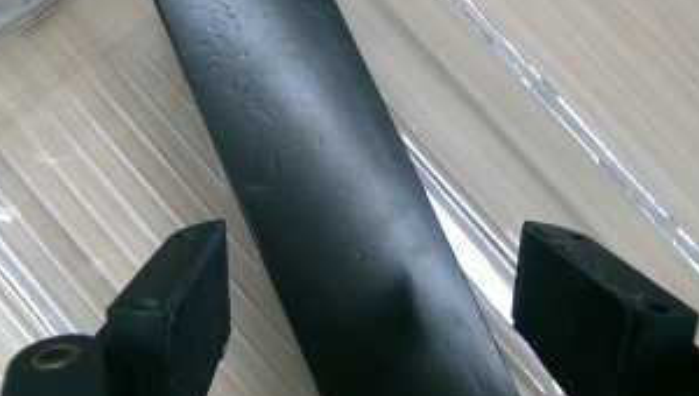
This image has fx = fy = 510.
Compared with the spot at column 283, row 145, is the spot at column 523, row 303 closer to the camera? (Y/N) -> Y
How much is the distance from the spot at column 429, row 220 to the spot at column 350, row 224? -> The segment joining the spot at column 429, row 220 and the spot at column 350, row 224 has a length of 2.2 cm.
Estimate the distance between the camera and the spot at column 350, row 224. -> Seen from the camera, the spot at column 350, row 224 lies at a depth of 13.6 cm.
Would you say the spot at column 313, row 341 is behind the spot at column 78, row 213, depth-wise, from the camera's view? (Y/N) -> N
